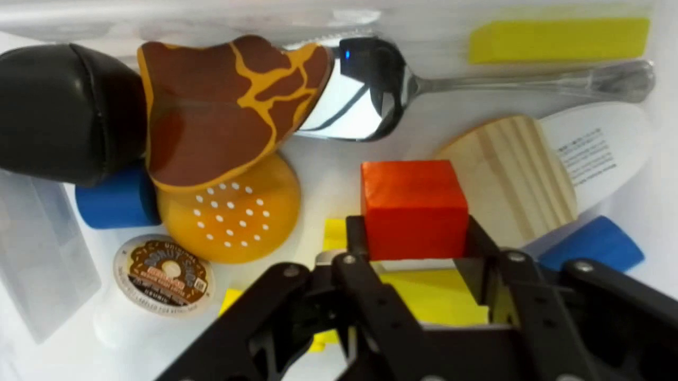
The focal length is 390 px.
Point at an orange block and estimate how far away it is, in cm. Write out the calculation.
Position in the image: (415, 211)
Edge pixels: (362, 211), (468, 208)
Span in pixels = sqrt((468 - 362)^2 + (211 - 208)^2) = 106 px
Actual span ≈ 4.1 cm
Depth = focal length * actual span / span in pixels = 390 * 4.1 / 106 = 15.1 cm
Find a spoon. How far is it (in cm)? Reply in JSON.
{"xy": [529, 84], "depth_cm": 18.7}
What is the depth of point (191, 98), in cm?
16.8
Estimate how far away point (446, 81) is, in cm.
18.6
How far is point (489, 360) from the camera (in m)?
0.086
